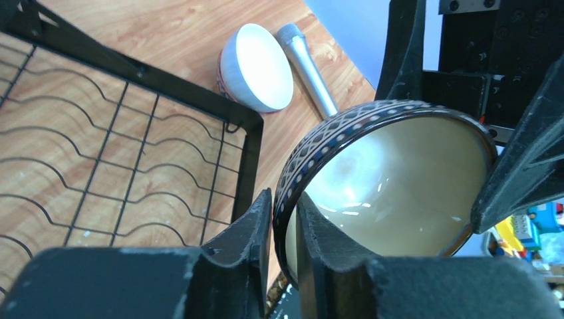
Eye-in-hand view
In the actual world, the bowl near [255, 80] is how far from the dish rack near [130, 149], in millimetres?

171 millimetres

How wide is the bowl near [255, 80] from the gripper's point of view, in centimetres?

11.3 centimetres

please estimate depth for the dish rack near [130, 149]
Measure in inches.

13.0 inches

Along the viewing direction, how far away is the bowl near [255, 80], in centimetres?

36.3 centimetres

